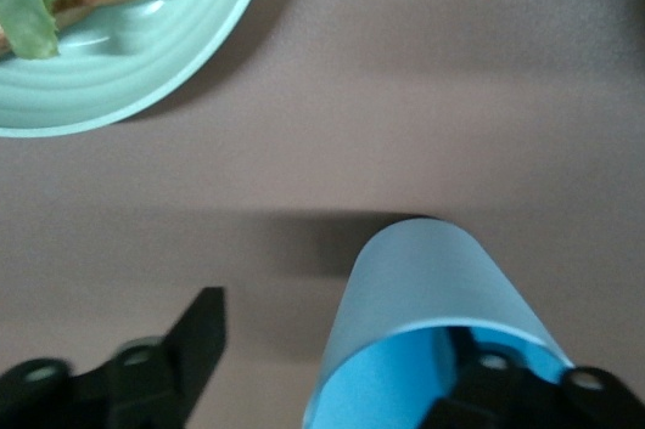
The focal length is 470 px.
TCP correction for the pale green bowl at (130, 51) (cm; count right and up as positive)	(-7.4, 9.7)
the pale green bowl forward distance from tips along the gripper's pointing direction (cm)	1.9
